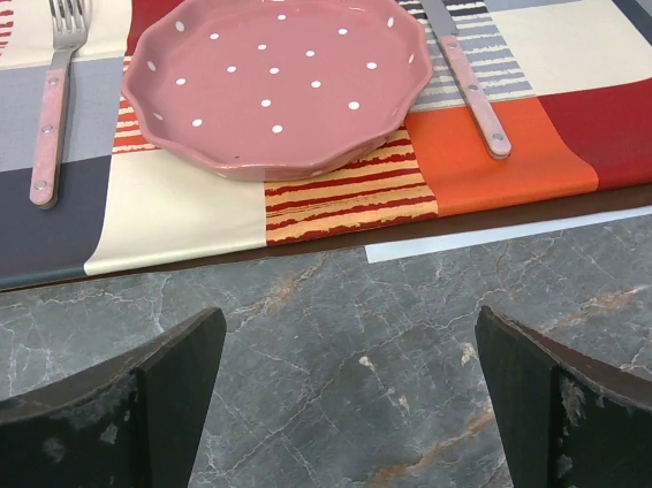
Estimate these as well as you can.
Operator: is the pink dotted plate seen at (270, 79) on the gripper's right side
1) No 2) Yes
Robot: 1)
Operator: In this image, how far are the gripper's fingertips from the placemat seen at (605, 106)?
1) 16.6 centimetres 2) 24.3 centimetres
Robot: 2)
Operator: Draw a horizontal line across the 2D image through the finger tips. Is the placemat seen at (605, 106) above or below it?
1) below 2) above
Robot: 2)
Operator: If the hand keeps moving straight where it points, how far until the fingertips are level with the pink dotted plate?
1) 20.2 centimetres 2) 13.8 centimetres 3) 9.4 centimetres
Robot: 1)
